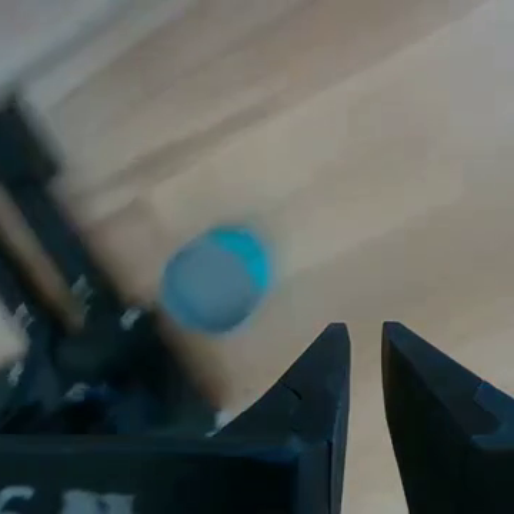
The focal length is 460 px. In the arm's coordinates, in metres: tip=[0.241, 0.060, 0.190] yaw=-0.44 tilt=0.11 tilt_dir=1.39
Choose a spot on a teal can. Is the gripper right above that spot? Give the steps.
Teal can: at (217, 277)
Where the gripper would land: (342, 216)
Error right in the picture ≈ -0.080 m
Error up in the picture ≈ -0.035 m
Picture right, in the arm's axes = (cos(yaw), sin(yaw)) = (cos(-0.44), sin(-0.44)) = (0.905, -0.426)
Picture up, in the arm's axes = (-sin(yaw), cos(yaw)) = (0.426, 0.905)
Move = error right · picture right + error up · picture up = -0.080 · (0.905, -0.426) + (-0.035) · (0.426, 0.905) = (-0.087, 0.002) m
Target = tip + move = (0.241, 0.060) + (-0.087, 0.002) = (0.154, 0.062) m
Distance to move = √((-0.087)² + 0.002²) = 0.087 m
Lined up (within 0.02 m)? 0.087 ≥ 0.02, so no
